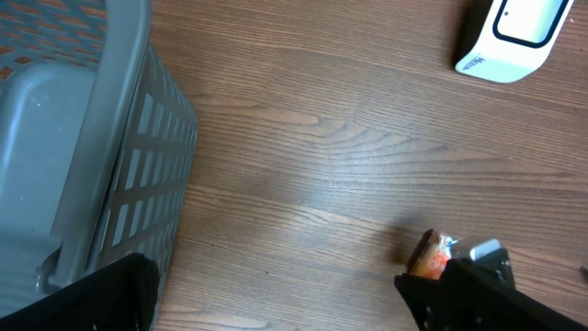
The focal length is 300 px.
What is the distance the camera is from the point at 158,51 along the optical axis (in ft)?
1.316

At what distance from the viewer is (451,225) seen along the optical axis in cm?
41.3

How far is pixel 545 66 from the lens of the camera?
423 millimetres

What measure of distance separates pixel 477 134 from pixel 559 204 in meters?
0.156

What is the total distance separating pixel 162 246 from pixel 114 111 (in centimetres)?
23.5

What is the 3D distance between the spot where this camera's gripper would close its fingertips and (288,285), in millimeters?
332

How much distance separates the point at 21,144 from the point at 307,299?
1.350ft

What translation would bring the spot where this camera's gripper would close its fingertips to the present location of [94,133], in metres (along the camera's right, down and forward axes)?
(-0.077, -0.046, 0.020)

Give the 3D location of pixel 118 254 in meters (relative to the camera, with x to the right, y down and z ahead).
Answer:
(-0.114, 0.056, 0.191)

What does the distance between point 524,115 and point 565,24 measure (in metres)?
0.146

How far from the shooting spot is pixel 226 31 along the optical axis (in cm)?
40.5

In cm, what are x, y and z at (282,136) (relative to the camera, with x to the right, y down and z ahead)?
(-1.7, -4.1, 40.5)

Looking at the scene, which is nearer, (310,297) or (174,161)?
(174,161)

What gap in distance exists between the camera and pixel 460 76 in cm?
41.8

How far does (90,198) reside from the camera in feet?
0.379

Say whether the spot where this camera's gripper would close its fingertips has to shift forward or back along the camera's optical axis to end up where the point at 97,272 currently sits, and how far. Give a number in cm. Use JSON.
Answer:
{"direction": "back", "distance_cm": 1.9}

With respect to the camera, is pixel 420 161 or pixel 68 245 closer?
pixel 68 245

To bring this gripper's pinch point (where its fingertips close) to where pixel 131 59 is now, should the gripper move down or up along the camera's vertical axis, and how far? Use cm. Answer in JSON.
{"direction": "up", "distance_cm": 7.6}

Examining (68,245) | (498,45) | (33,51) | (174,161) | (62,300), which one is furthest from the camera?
(498,45)

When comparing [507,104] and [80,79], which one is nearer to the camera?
[80,79]

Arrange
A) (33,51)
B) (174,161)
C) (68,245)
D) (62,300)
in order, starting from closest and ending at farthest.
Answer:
(62,300), (68,245), (174,161), (33,51)

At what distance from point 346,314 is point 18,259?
420 mm

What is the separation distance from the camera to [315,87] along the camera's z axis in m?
0.409

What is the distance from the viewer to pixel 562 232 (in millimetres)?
419

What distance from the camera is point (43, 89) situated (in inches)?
14.42

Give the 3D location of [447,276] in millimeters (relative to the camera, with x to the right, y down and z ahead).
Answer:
(48, 34, 93)

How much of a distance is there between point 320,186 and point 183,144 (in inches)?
7.26
